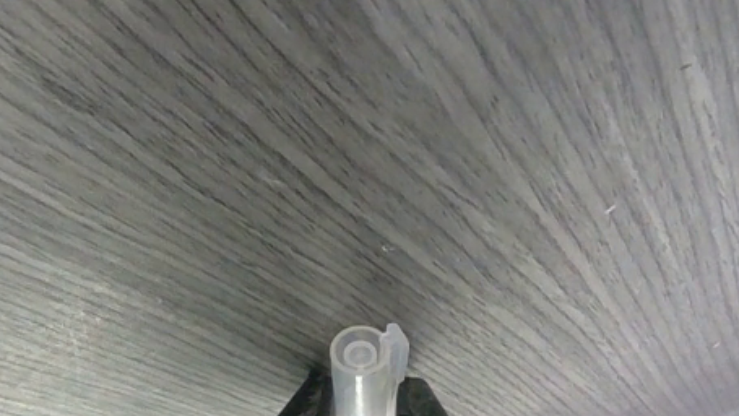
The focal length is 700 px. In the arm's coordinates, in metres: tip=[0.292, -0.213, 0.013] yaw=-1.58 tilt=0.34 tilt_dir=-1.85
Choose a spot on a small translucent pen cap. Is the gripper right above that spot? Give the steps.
Small translucent pen cap: pixel (367, 350)
Spot straight below the gripper: (358, 382)
Gap right in the image ≈ 0.002 m
Gap up in the image ≈ 0.016 m
Image right, in the arm's axes = (cos(yaw), sin(yaw)) = (cos(-1.58), sin(-1.58)) = (-0.009, -1.000)
Image up, in the arm's axes = (-sin(yaw), cos(yaw)) = (1.000, -0.009)
Move = gap right × image right + gap up × image up = 0.002 × (-0.009, -1.000) + 0.016 × (1.000, -0.009) = (0.016, -0.002) m
Goal = tip + move = (0.292, -0.213) + (0.016, -0.002) = (0.308, -0.215) m
Length of the move = √(0.016² + (-0.002)²) = 0.016 m
Lined up (within 0.02 m)? 0.016 < 0.02, so yes
